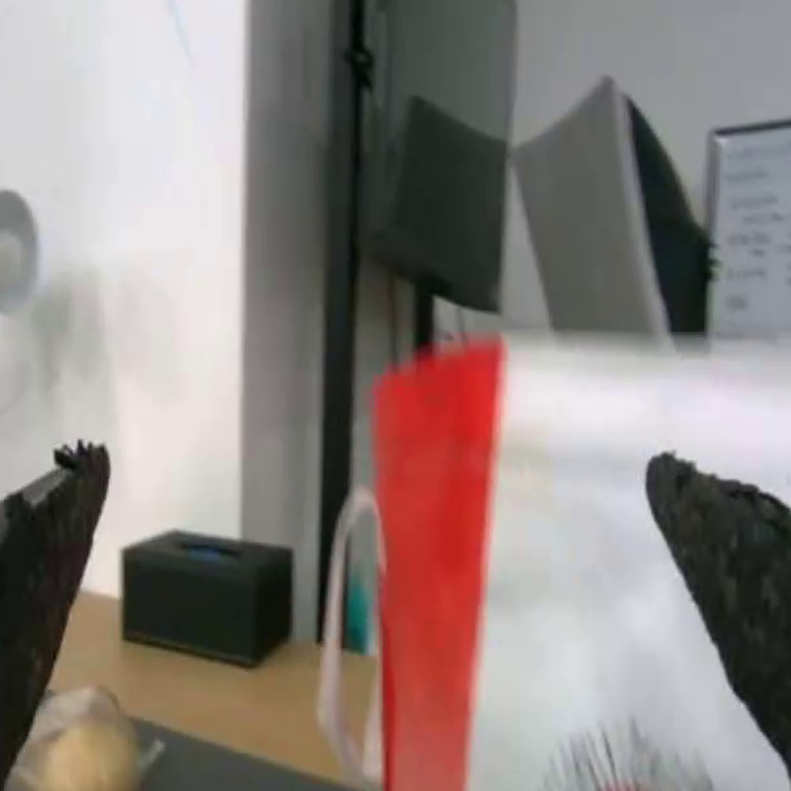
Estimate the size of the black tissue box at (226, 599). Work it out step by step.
Actual size ≈ 22.7 cm
Endpoints: (123, 584), (291, 610)
Size in pixels = √((291 − 123)² + (610 − 584)²) = 170 px
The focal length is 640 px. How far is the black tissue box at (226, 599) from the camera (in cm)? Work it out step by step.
Distance = focal length × actual size ÷ size in pixels = 640 × 22.7 ÷ 170 = 85.5 cm
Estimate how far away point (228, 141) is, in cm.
89.4
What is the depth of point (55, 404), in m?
1.066
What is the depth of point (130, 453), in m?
1.009
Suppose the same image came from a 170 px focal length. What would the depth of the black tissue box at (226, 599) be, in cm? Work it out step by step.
Distance = focal length × actual size ÷ size in pixels = 170 × 22.7 ÷ 170 = 22.7 cm
